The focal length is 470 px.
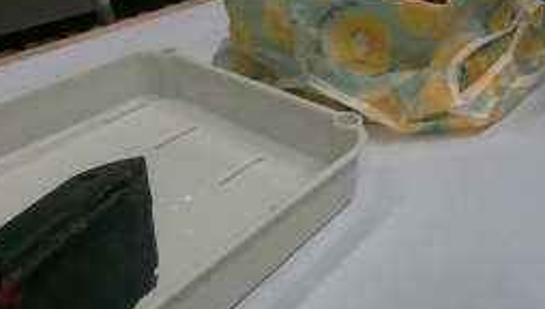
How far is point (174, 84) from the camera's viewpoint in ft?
1.183

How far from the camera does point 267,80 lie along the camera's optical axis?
34.3cm

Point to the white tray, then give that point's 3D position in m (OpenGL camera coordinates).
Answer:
[314,131], at (0.026, 0.013, -0.278)

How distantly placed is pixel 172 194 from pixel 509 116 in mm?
240

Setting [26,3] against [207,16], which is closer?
[207,16]

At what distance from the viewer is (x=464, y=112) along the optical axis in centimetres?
30.6

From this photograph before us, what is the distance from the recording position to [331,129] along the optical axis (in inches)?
10.56

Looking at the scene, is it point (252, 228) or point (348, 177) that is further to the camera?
point (348, 177)

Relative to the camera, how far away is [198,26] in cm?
52.8

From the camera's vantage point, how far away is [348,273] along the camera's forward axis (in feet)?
0.714

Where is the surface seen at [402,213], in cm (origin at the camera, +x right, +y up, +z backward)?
(7.1, -3.2, -24.8)

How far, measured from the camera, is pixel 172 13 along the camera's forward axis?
57.2 centimetres

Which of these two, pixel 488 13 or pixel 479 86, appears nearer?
pixel 479 86

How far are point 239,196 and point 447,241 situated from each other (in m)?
0.117

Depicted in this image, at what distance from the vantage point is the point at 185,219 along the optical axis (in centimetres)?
25.8

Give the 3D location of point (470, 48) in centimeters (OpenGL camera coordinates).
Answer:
(16.4, 8.8, -36.6)

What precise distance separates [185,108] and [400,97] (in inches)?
6.17

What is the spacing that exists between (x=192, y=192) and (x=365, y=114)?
117mm
